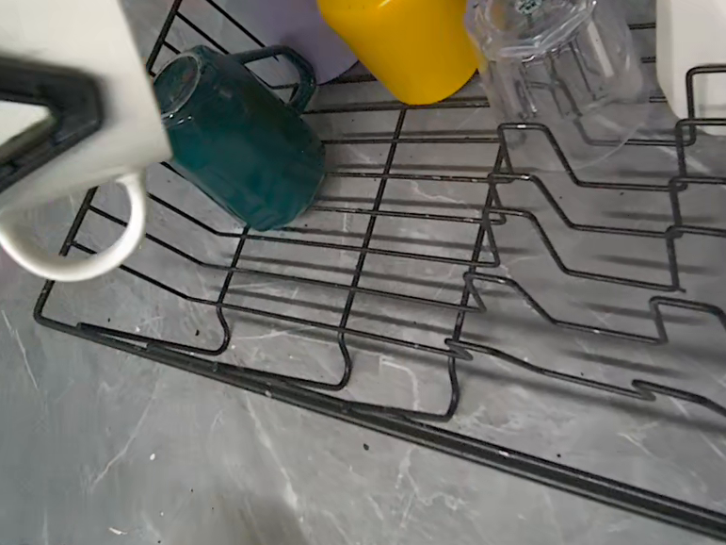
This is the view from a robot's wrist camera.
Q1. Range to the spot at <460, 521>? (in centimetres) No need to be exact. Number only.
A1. 35

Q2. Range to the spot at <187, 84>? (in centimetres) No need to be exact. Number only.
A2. 37

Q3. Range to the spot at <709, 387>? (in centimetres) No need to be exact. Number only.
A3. 31

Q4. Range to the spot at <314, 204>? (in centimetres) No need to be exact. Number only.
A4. 47

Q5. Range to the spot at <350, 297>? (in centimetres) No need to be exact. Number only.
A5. 41

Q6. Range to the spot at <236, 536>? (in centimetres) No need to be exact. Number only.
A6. 41

